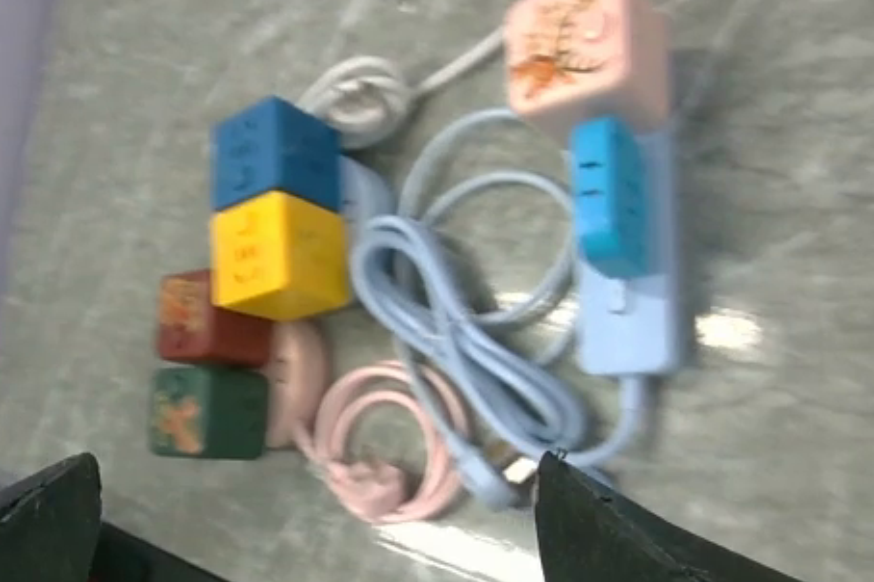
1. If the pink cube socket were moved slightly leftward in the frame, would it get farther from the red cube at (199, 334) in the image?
no
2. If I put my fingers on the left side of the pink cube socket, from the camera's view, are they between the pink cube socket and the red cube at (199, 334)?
yes
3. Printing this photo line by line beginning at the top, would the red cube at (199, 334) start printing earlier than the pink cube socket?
no
